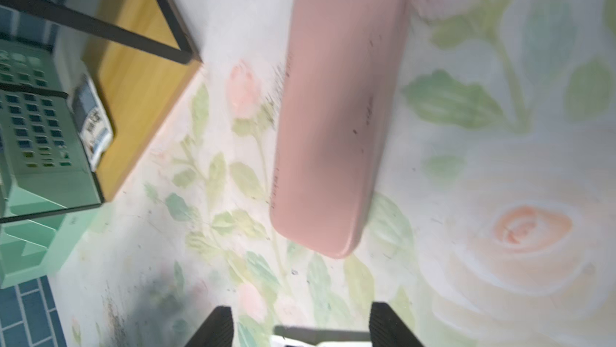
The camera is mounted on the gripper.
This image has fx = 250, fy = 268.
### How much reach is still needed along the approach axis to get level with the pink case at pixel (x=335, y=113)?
~8.5 cm

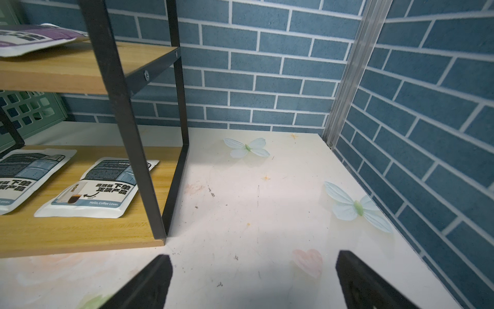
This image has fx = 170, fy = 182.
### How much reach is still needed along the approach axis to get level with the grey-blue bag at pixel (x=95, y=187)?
~13.5 cm

